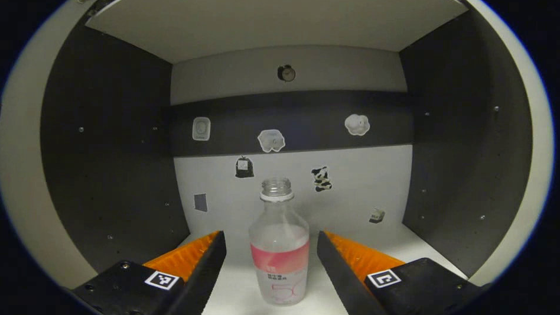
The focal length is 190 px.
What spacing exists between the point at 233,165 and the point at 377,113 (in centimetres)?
28.9

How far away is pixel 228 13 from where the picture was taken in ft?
0.585

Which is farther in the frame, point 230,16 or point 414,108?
point 414,108

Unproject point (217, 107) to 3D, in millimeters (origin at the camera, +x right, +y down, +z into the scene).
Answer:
(-115, -103, 321)

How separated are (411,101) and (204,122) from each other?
0.405 meters

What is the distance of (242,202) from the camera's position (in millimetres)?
354

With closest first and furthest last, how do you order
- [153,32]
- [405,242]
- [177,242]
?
[153,32] → [405,242] → [177,242]

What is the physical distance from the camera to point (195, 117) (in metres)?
0.327

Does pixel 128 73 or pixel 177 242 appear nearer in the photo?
pixel 128 73

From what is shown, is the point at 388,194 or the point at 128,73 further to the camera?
the point at 388,194

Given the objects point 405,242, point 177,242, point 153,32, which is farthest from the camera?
point 177,242

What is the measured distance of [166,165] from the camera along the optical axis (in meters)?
0.320

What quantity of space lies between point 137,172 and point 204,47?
0.274 metres

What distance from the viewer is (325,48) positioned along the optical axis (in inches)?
11.44

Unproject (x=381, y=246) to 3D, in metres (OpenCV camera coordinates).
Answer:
(0.195, 0.193, 0.284)

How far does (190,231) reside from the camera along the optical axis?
376 millimetres

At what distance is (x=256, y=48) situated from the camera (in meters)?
0.297

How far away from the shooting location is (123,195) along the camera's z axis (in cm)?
19.4

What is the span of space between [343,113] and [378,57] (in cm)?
15.9

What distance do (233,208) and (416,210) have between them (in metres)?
0.374

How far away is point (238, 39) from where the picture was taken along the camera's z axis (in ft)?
0.864

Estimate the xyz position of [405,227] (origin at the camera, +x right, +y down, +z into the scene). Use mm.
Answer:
(279, 177, 324)

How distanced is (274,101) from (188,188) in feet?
0.861
